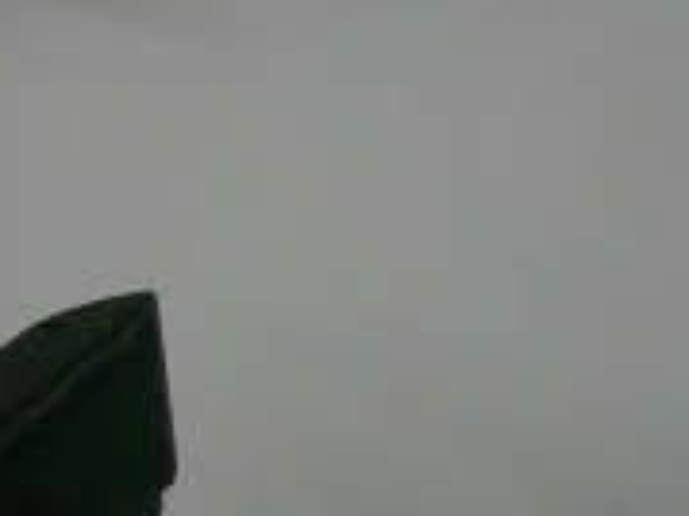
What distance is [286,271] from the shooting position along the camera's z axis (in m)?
0.22

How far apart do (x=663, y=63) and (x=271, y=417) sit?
165mm

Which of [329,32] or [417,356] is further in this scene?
[329,32]

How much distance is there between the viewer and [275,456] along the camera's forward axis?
0.612 ft

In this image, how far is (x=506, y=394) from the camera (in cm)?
18.5

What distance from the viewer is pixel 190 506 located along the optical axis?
18.2cm

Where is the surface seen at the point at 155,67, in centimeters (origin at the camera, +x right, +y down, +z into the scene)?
(-6.2, -6.5, 30.1)

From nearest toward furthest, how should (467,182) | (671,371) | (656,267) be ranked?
(671,371) < (656,267) < (467,182)

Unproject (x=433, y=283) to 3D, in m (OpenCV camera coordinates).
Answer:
(0.023, 0.006, 0.211)

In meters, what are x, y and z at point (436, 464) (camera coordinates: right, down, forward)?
(0.020, 0.044, 0.177)

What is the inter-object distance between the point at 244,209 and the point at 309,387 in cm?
6.6

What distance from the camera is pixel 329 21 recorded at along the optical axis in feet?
1.00

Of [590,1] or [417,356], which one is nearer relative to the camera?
[417,356]

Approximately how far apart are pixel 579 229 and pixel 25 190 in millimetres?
163

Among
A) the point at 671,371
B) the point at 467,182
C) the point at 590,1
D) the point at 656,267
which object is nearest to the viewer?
the point at 671,371

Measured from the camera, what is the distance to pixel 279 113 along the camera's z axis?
271mm

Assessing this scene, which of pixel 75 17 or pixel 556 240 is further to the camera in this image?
pixel 75 17

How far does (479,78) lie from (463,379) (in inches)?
4.54

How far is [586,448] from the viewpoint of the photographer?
17.2 centimetres

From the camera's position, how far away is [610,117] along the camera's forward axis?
24.2cm

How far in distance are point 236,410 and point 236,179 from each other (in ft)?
0.26

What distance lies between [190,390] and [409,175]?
8.5cm

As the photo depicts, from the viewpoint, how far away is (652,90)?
247mm
